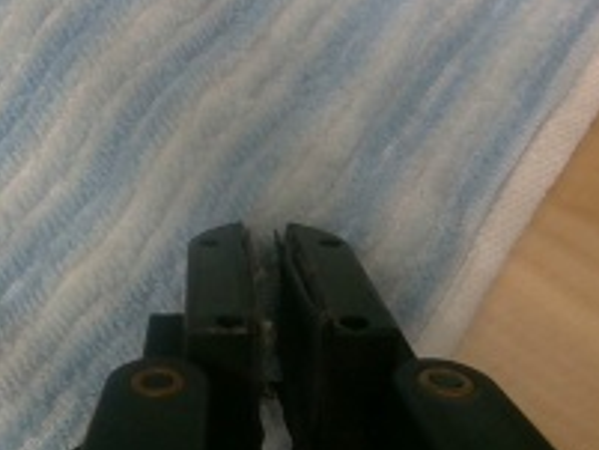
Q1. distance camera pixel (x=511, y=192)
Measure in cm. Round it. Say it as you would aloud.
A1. thirteen centimetres

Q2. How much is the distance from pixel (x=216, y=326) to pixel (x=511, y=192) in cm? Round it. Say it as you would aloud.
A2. seven centimetres

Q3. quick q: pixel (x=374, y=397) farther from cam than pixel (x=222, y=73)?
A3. nope

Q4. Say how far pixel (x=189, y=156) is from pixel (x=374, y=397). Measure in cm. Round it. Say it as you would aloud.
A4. six centimetres

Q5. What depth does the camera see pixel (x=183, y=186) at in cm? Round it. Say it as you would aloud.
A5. twelve centimetres

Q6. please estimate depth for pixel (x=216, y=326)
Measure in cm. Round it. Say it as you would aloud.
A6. eight centimetres

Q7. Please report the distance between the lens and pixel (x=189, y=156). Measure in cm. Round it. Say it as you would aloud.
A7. twelve centimetres

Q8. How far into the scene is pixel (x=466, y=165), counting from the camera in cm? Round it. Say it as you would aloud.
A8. thirteen centimetres

